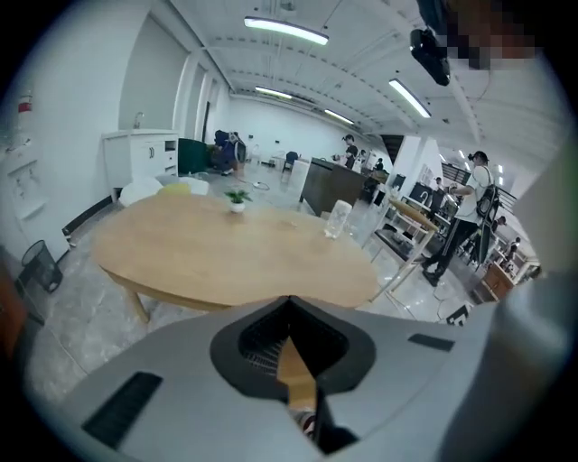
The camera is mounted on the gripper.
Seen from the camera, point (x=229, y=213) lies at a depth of 50.7 centimetres.
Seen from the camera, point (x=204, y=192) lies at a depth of 115.1 centimetres.
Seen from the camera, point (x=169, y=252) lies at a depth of 27.9 centimetres.
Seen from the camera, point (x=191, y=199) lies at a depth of 52.1 centimetres.
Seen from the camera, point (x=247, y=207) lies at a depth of 58.2 centimetres.
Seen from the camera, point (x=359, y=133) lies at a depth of 369.0 centimetres.
